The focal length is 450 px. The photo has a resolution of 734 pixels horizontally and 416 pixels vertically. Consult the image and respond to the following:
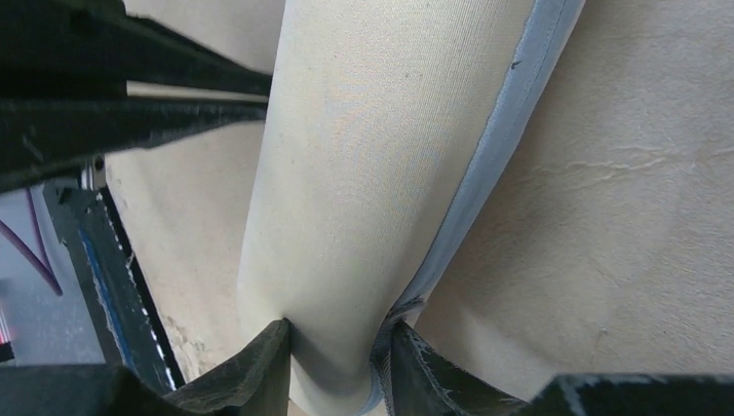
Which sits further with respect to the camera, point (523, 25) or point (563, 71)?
point (563, 71)

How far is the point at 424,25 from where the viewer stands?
0.093 metres

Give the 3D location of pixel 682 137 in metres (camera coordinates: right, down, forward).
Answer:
(0.081, -0.018, 0.116)

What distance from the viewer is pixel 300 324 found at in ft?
0.442

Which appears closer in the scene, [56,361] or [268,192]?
[268,192]

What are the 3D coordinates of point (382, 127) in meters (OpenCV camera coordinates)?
(0.003, -0.019, 0.104)

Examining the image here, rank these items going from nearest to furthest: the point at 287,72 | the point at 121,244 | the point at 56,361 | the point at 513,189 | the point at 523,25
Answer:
the point at 523,25
the point at 287,72
the point at 513,189
the point at 121,244
the point at 56,361

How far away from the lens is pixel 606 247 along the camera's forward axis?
132 mm

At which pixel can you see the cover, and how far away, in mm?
[390, 158], 106 mm

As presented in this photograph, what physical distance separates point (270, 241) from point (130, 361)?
0.309 metres

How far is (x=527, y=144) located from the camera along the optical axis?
14.2cm

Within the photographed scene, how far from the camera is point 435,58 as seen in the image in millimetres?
94

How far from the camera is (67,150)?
4.73 inches

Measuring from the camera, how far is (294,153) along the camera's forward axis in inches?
4.82

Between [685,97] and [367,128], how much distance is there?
0.269 ft

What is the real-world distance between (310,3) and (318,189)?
4.7 cm

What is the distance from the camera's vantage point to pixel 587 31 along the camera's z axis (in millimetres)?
127

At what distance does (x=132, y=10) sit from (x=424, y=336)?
285 mm
